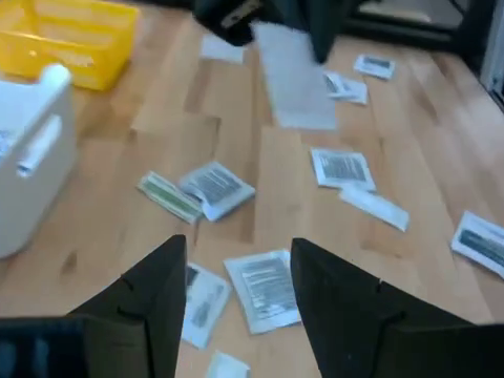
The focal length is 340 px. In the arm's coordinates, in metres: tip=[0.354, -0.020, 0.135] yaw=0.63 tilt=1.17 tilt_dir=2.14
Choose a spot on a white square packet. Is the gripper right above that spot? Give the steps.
White square packet: pixel (207, 288)
Where the gripper would land: below the picture
Gap right in the picture ≈ 0.002 m
Gap up in the picture ≈ 0.059 m
Picture right, in the arm's axes = (cos(yaw), sin(yaw)) = (cos(0.63), sin(0.63)) = (0.808, 0.589)
Picture up, in the arm's axes = (-sin(yaw), cos(yaw)) = (-0.589, 0.808)
Move = gap right · picture right + gap up · picture up = 0.002 · (0.808, 0.589) + 0.059 · (-0.589, 0.808) = (-0.033, 0.049) m
Goal = tip + move = (0.354, -0.020) + (-0.033, 0.049) = (0.321, 0.029) m
Distance to move = √((-0.033)² + 0.049²) = 0.059 m
Lined up (within 0.02 m)? 0.059 ≥ 0.02, so no
